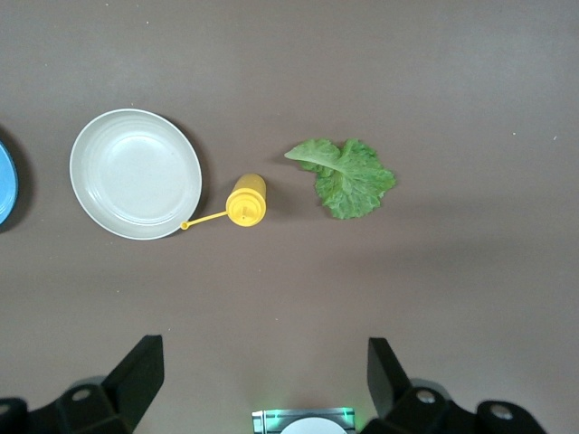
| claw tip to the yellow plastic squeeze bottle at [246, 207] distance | 26 centimetres |
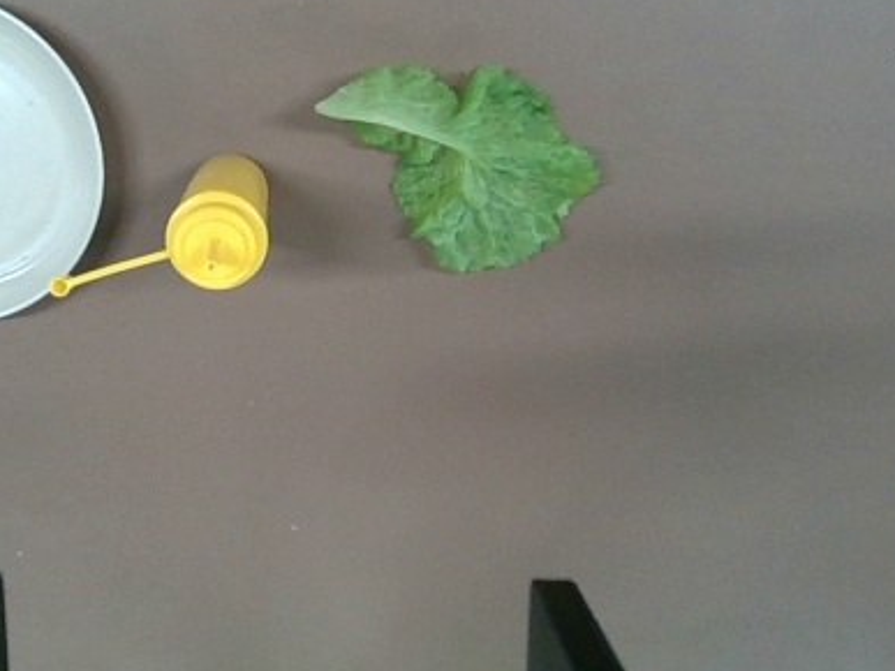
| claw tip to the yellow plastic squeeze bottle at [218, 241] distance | 26 centimetres |
